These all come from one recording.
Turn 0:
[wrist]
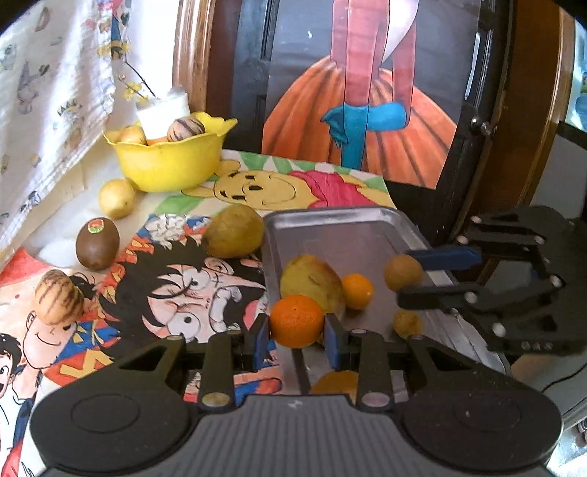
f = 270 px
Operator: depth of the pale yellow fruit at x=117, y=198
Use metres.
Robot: 0.302m
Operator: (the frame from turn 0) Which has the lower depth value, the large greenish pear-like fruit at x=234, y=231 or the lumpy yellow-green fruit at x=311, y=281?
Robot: The lumpy yellow-green fruit
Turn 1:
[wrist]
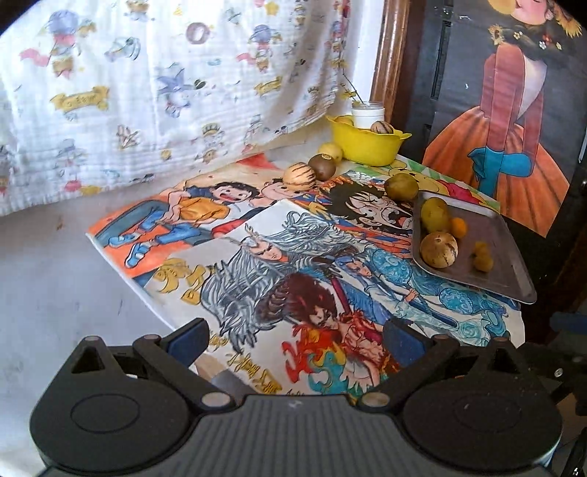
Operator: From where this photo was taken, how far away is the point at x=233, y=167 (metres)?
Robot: 0.480m
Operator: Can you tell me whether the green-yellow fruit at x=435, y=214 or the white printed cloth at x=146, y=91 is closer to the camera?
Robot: The white printed cloth
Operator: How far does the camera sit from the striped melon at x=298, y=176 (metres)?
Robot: 0.428m
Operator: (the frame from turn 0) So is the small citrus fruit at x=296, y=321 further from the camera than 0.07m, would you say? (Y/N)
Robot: Y
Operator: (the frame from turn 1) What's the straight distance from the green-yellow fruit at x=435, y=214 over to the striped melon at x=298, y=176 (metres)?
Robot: 0.224m
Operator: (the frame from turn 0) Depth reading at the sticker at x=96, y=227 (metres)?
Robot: 0.228m
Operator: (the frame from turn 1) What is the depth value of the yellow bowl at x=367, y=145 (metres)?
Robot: 0.574m
